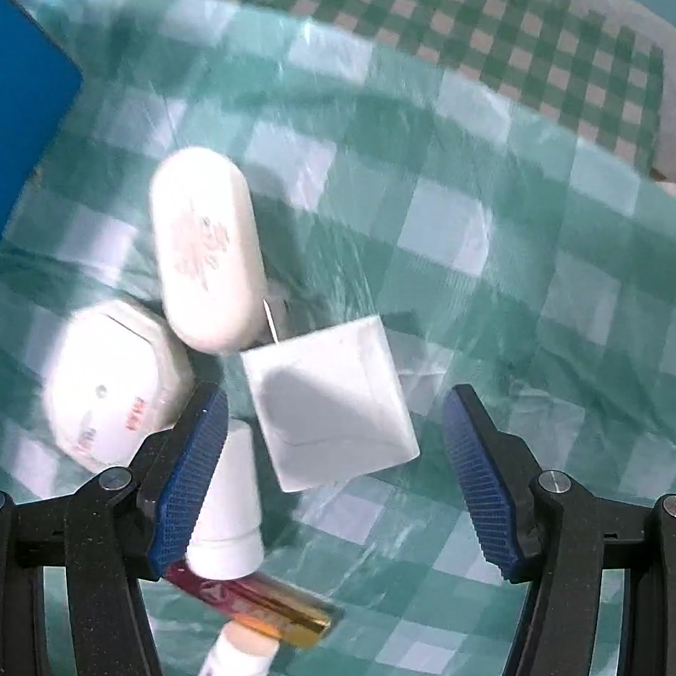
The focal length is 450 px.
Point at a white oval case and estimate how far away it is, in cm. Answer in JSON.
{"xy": [204, 258], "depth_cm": 14.5}
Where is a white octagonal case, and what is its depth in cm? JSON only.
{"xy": [114, 385], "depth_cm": 14.7}
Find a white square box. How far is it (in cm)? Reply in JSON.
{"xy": [331, 403], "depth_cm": 13.8}
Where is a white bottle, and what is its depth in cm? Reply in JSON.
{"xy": [231, 501], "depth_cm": 13.5}
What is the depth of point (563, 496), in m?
0.065
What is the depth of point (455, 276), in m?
0.168
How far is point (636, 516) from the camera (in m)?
0.060
